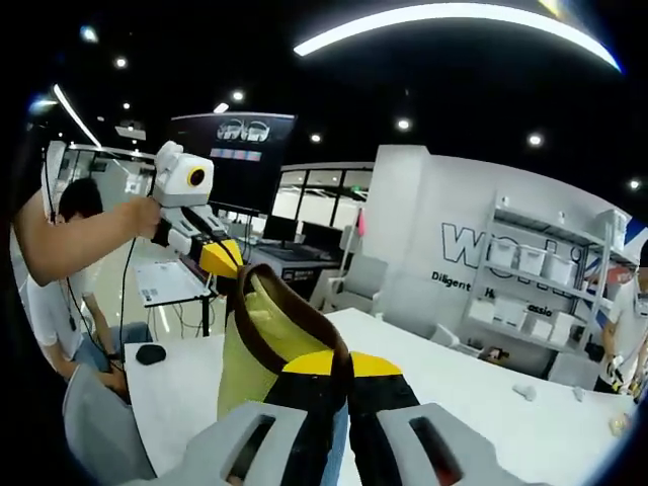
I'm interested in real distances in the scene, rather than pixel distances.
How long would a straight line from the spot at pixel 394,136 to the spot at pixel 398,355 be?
around 3.21 m
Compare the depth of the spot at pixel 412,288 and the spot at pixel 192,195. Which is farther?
the spot at pixel 412,288
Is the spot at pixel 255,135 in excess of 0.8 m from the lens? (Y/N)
N
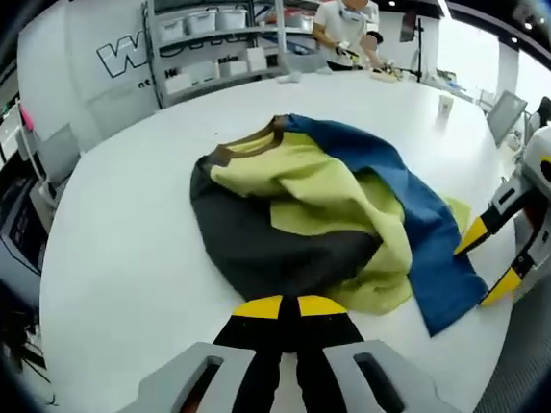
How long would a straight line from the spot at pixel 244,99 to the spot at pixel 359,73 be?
around 1.18 m
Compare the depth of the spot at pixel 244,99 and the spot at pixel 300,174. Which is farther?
the spot at pixel 244,99
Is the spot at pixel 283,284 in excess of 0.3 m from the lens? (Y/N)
N
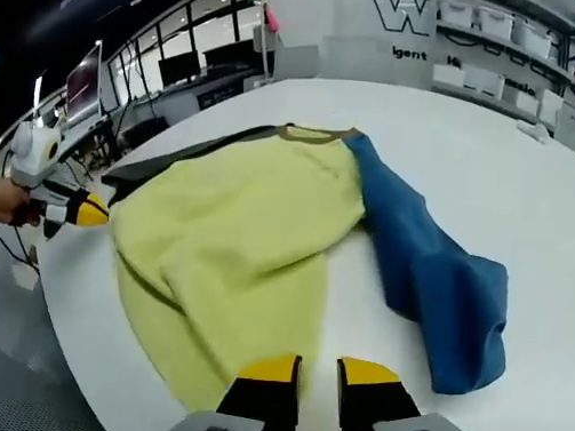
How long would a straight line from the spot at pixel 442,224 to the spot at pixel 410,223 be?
around 0.06 m
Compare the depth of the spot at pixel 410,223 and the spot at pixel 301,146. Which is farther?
the spot at pixel 301,146
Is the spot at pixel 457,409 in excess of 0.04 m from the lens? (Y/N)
Y
